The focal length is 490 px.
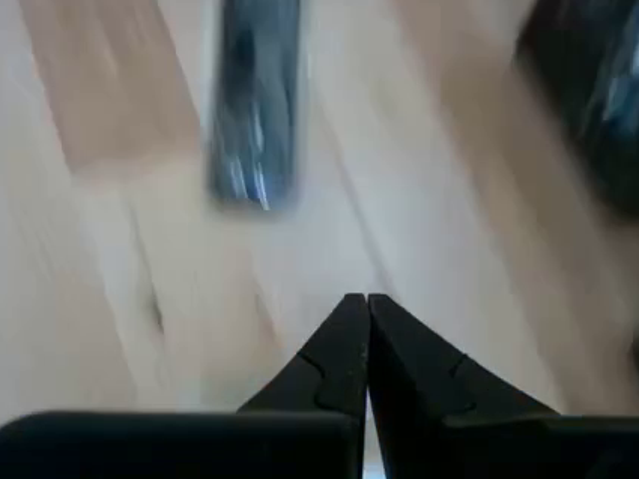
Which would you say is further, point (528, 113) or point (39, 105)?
point (528, 113)

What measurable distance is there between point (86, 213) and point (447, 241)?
4.74 inches

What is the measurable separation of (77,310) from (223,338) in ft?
0.147

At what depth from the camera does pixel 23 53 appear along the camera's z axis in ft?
0.522

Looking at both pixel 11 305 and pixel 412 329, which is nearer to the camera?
pixel 412 329

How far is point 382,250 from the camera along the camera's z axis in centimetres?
16.8

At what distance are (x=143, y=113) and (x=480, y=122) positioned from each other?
0.398 ft

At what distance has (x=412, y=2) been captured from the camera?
0.617 ft

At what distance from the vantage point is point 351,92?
6.95 inches

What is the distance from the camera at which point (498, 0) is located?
0.640ft

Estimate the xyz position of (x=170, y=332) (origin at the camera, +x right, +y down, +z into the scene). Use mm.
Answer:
(-46, 29, 151)

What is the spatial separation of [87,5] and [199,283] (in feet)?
0.340

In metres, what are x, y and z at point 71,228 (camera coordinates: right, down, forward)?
(-0.077, -0.003, 0.152)

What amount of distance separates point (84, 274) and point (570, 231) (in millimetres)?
169

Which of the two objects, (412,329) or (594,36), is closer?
(412,329)

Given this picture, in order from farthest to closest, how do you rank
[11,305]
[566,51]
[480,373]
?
[566,51] → [11,305] → [480,373]

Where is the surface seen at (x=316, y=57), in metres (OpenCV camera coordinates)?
(-0.001, -0.066, 0.177)

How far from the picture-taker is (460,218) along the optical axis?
17.5 cm

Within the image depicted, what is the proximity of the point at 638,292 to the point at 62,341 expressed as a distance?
20.0 centimetres

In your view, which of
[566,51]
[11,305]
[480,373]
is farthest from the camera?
[566,51]

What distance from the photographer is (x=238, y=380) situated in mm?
152

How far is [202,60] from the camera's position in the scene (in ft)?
0.555

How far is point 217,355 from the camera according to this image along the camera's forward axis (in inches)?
6.00
